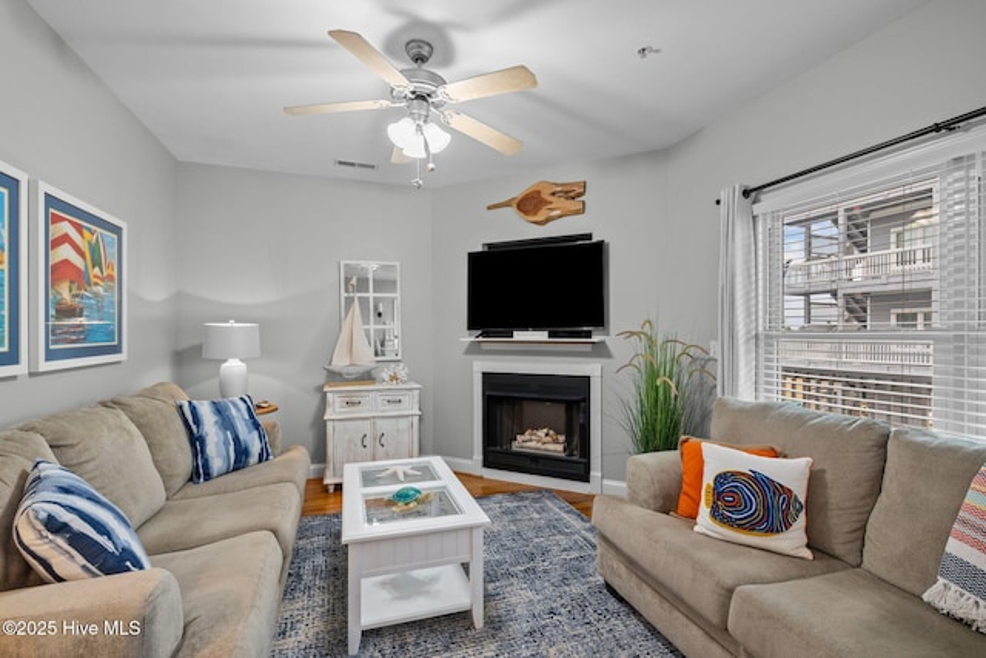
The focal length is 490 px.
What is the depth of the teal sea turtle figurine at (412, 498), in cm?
225.2
